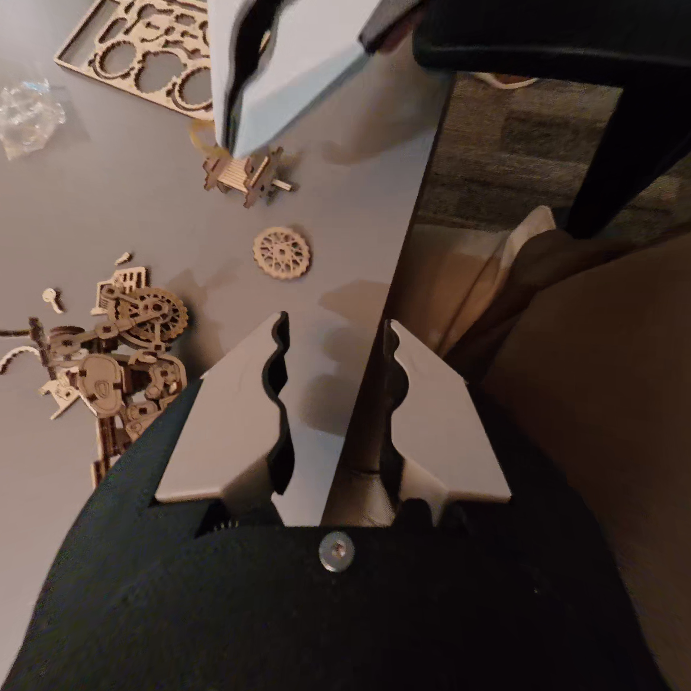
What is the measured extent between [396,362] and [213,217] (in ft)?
0.546

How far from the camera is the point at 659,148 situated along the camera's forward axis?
8.62 inches

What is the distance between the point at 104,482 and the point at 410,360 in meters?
0.087

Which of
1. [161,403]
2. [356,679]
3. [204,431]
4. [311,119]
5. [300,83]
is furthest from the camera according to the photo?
[311,119]

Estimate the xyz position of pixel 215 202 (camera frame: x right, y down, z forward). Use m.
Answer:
(-0.086, -0.094, 0.198)

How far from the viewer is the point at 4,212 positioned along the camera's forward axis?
22.1 centimetres

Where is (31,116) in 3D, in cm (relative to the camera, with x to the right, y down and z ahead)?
(-24.0, -17.4, 22.7)

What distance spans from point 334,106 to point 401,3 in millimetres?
133

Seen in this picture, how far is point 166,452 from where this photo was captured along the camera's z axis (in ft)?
0.230

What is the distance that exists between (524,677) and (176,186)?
264 mm

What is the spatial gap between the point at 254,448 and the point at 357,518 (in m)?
0.162

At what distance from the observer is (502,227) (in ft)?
3.008

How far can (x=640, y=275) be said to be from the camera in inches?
4.92

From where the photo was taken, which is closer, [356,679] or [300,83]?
[356,679]

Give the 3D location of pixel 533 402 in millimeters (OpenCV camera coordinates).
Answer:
(81, 25, 130)

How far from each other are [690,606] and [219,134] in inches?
8.50

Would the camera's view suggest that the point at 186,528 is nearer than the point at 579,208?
Yes

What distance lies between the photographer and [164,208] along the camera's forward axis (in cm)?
20.2

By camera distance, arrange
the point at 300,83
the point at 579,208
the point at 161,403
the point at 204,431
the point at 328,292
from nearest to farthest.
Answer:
the point at 204,431, the point at 300,83, the point at 161,403, the point at 328,292, the point at 579,208

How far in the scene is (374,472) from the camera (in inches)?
8.04

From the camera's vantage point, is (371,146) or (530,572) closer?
(530,572)

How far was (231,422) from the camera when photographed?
7.8cm

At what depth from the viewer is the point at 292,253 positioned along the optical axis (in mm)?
182
